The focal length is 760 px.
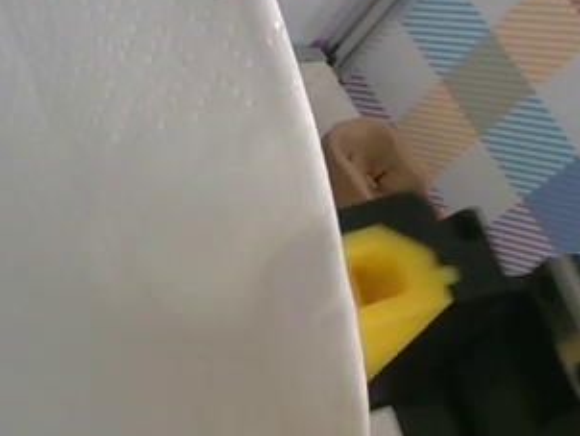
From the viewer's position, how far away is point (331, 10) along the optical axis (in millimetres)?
910

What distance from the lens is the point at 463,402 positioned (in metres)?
0.171

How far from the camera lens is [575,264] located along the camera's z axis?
0.155 meters

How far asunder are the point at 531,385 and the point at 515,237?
744mm

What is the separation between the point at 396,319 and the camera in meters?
0.135

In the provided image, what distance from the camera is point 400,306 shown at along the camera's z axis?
5.37 inches

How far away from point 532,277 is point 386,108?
82.1 centimetres

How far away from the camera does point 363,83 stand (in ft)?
3.210

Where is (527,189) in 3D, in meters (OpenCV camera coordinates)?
(0.271, -0.033, 0.845)

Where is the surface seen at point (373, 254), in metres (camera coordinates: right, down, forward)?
(0.016, 0.007, 0.142)

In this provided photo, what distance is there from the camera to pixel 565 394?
0.149 metres

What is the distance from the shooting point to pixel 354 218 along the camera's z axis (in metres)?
0.145

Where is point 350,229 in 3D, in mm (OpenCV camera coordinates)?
(12, 2, 143)

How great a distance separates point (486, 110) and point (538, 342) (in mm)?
745

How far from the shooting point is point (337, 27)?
94.4cm
